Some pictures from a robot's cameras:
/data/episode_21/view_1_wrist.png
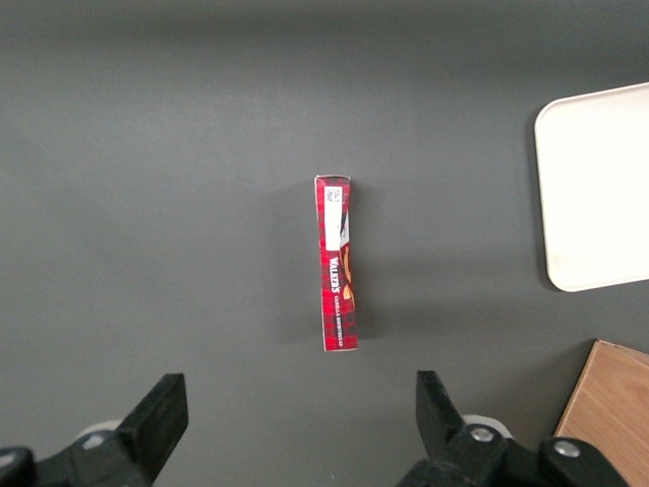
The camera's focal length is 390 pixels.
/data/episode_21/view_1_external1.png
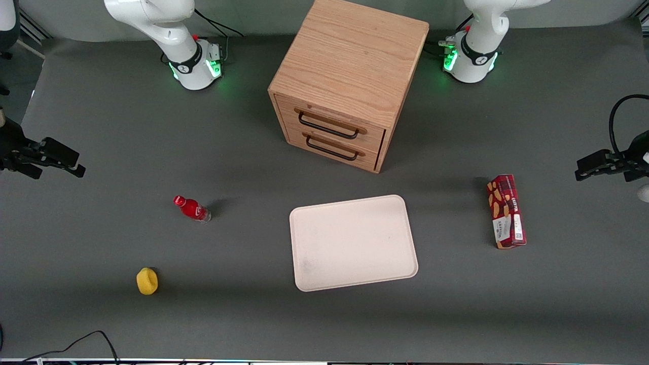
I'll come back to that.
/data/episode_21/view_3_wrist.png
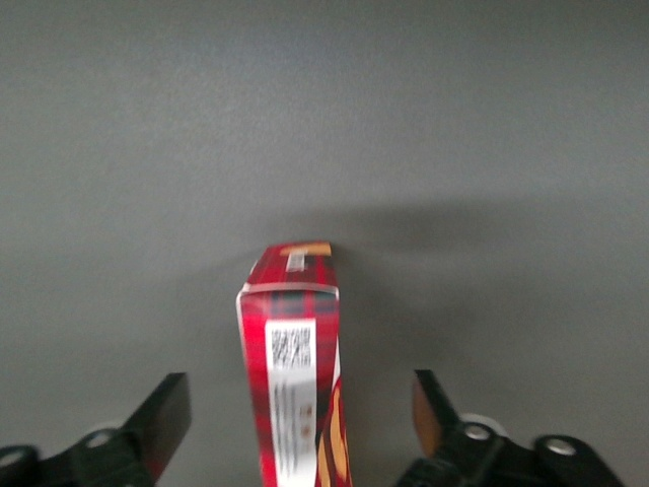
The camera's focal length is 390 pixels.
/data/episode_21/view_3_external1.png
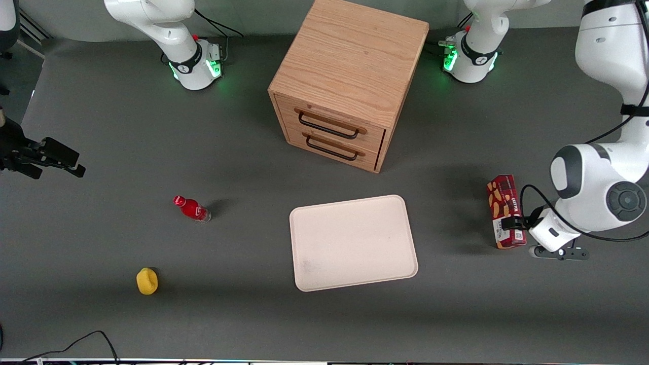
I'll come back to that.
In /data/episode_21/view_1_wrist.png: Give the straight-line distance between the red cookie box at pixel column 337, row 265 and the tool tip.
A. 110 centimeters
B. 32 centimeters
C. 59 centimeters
B.
